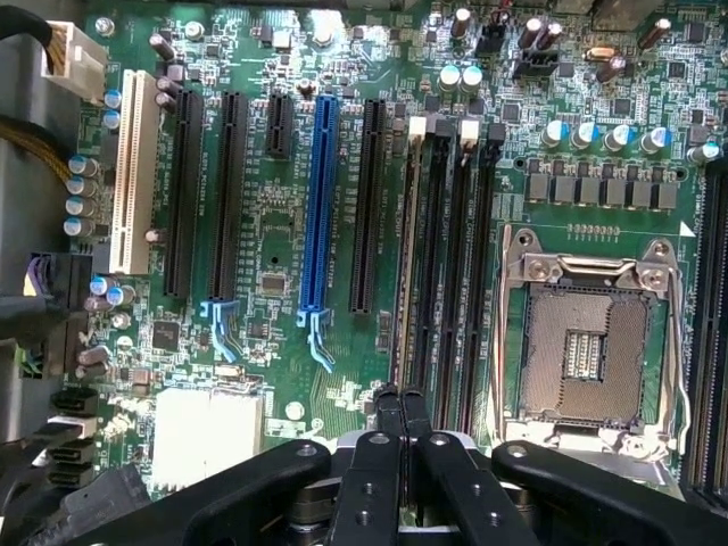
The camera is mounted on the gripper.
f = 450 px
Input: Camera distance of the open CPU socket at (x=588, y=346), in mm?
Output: About 187 mm
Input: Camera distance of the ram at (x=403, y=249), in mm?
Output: About 191 mm
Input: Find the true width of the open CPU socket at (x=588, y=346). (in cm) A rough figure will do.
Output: About 8 cm
